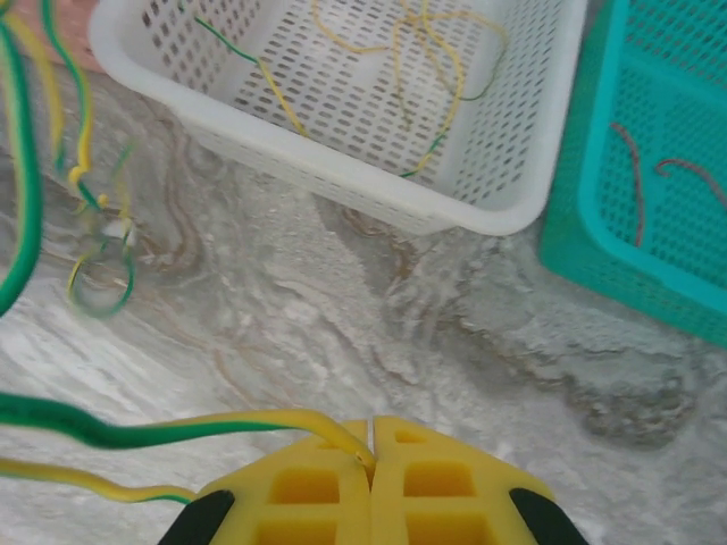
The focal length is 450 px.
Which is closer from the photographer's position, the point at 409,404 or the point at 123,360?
the point at 123,360

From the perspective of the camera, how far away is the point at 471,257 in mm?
352

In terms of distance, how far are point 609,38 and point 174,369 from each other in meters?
0.373

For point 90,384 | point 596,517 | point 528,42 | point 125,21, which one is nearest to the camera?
point 125,21

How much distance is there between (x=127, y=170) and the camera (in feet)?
1.028

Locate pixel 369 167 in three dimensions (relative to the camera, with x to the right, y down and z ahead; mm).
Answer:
(2, -55, 233)

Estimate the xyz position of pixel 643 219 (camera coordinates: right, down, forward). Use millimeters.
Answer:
(249, -48, 393)

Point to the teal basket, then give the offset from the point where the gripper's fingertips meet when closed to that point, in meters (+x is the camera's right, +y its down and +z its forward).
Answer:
[568,227], offset (0.127, -0.064, 0.186)

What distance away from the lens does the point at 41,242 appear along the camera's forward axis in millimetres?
285

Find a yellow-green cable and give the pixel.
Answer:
(138, 429)

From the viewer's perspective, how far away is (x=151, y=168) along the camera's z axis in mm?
318

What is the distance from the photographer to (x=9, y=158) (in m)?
0.298

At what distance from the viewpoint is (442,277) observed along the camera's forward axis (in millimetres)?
340

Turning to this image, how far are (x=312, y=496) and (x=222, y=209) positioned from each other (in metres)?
0.277

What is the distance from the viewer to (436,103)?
1.269ft

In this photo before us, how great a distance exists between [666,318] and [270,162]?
0.327 m

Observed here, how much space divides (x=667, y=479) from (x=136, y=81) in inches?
17.10

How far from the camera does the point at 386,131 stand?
1.205 ft

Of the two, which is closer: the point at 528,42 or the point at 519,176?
the point at 519,176
